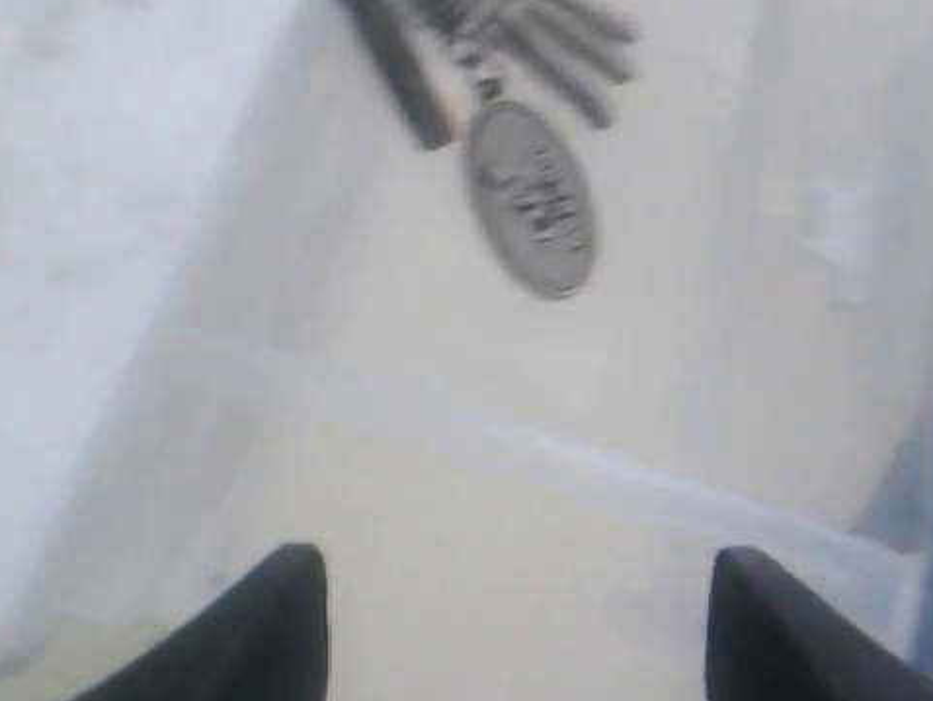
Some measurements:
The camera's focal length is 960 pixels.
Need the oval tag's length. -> 7.6 cm
